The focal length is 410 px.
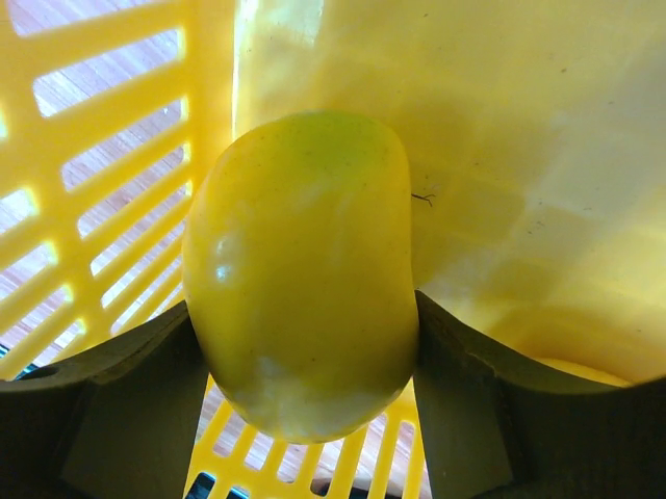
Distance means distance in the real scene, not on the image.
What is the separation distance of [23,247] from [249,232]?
0.05 meters

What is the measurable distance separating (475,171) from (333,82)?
1.86 inches

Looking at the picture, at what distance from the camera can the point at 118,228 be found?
0.11 metres

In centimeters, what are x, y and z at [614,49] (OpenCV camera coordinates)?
(6.3, -4.4, 8.9)

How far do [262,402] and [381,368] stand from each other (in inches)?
1.34

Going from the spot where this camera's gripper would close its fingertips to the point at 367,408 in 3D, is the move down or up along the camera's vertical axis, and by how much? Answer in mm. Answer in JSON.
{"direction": "down", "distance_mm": 26}

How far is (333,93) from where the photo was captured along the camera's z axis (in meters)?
0.11

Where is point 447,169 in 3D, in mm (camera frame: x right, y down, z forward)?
(35, -23, 118)

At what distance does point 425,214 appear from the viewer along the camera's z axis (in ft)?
0.43

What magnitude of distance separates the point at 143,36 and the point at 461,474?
0.399ft

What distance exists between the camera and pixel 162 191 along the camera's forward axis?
120 mm

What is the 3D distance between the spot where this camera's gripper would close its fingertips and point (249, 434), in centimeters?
7.3

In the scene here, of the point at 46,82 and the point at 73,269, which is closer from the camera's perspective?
the point at 73,269

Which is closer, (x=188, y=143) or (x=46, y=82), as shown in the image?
(x=188, y=143)

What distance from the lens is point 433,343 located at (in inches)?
4.40

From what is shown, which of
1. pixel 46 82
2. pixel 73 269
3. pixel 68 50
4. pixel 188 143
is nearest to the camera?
pixel 68 50

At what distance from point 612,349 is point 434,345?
7.9 centimetres

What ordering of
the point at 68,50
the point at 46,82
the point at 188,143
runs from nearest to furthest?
the point at 68,50 < the point at 188,143 < the point at 46,82

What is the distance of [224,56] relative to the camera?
0.371ft

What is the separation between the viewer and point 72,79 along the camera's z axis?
0.14m

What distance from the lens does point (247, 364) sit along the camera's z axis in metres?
0.10

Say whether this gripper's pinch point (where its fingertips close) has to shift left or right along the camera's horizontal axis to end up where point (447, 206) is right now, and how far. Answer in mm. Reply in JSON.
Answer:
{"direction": "right", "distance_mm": 43}

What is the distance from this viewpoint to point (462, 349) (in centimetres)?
9.0

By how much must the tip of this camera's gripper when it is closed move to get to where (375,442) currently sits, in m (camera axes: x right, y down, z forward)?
(0.035, 0.103, 0.102)

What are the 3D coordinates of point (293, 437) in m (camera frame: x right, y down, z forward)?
(-0.011, 0.057, 0.120)

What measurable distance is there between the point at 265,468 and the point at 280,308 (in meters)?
0.10
